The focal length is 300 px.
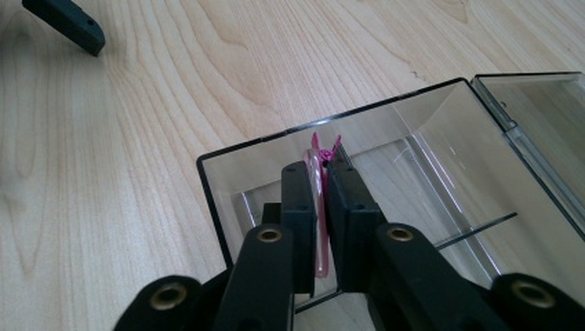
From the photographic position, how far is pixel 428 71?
0.198m

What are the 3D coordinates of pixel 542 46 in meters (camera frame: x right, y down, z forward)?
(0.182, -0.086, 0.216)

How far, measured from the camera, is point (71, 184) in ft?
0.494

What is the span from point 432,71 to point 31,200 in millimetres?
241

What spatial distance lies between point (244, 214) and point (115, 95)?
105 mm

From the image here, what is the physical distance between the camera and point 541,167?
121 mm

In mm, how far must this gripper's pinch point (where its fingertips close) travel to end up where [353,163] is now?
59

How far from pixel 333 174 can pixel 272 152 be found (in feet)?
0.128

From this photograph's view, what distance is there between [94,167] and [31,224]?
3.7 cm

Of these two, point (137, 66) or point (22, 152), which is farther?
point (137, 66)

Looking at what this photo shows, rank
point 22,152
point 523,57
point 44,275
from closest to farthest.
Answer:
point 44,275
point 22,152
point 523,57

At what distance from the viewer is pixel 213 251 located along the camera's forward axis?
0.465 ft

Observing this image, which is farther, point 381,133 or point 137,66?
point 137,66

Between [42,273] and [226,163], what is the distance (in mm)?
100

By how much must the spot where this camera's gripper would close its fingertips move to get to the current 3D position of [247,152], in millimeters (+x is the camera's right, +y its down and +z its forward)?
(-26, -11, 3)

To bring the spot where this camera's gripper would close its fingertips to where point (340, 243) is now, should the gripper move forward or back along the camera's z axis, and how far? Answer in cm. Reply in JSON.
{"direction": "back", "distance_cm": 3.3}

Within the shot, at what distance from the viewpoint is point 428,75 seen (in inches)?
7.75

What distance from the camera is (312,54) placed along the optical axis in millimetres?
197

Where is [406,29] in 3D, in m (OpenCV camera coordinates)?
(0.081, -0.097, 0.213)

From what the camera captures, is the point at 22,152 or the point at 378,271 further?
the point at 22,152

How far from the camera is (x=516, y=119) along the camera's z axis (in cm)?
17.9

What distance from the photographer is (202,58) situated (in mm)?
189

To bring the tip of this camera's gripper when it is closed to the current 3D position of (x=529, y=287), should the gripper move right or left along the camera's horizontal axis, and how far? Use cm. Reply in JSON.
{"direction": "right", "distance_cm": 3.5}

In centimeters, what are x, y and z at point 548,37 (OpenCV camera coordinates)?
(18.9, -9.4, 22.0)

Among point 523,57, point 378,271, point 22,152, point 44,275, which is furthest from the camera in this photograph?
point 523,57

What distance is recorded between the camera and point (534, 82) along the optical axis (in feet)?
0.589

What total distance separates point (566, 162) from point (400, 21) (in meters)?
0.138
